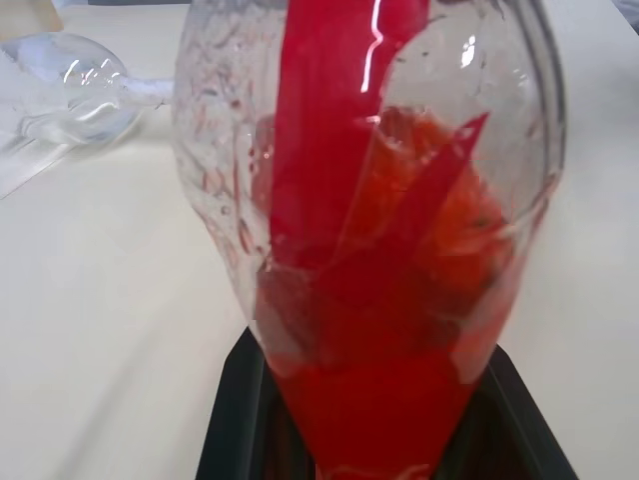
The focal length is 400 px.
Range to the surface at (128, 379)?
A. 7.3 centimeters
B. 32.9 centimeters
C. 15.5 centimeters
C
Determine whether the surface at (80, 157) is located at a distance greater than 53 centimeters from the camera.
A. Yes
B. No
B
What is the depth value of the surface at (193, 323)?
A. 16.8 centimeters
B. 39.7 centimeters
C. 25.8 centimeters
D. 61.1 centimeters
A
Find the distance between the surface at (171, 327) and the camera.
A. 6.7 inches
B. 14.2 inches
A
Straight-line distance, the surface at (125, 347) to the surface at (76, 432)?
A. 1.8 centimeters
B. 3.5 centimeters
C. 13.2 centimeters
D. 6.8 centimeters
B
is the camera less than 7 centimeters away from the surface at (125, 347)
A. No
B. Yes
A
